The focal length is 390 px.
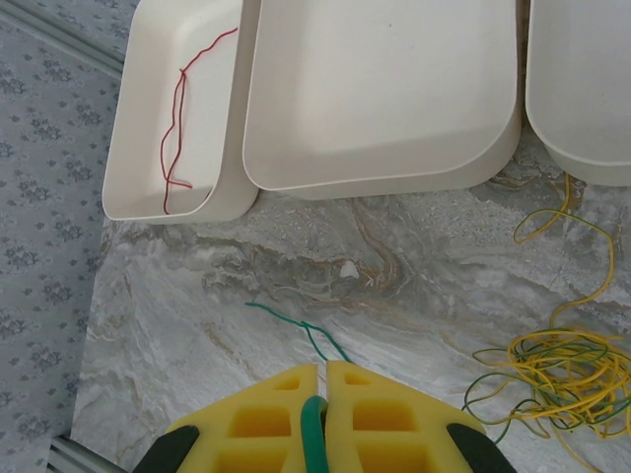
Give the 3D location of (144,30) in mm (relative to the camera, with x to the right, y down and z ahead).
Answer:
(-270, -324, 597)

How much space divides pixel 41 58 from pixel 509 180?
2.626 ft

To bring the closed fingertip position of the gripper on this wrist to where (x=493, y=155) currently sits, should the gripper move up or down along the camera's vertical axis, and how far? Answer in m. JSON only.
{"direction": "up", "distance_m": 0.093}

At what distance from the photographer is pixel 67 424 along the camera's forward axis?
27.43 inches

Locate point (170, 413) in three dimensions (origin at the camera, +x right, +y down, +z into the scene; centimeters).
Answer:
(-19.5, 23.5, 50.8)

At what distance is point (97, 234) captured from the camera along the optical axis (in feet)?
2.477

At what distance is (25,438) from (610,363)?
83.0 cm

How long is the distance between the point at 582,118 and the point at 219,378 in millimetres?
450

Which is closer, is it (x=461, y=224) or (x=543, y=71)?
(x=543, y=71)

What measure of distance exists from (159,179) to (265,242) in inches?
9.82

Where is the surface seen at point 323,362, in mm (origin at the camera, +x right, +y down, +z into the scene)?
(7, 126, 388)

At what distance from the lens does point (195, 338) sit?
0.503 meters

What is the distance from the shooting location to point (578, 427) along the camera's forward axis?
0.264 metres

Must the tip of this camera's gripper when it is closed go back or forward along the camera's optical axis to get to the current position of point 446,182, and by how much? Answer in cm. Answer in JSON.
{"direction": "forward", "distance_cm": 21.1}

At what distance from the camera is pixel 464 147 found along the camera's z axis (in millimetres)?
338

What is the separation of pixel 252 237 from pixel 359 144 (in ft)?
0.567

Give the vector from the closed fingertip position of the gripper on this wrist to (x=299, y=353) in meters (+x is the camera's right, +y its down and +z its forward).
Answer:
(-0.020, 0.088, 0.314)

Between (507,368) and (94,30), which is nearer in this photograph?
(507,368)

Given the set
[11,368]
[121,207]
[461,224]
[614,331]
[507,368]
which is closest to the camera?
[614,331]

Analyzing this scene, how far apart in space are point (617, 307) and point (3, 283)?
81.1 cm

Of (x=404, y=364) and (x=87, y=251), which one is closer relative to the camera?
(x=404, y=364)

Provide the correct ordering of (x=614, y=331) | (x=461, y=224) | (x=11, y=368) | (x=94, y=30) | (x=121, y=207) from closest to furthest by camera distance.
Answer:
(x=614, y=331) → (x=461, y=224) → (x=121, y=207) → (x=11, y=368) → (x=94, y=30)

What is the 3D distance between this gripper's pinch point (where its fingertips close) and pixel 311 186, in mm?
259

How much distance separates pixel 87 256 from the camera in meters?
0.738

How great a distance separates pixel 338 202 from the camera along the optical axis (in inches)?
16.15

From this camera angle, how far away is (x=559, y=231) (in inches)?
11.42

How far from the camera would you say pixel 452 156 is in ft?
1.127
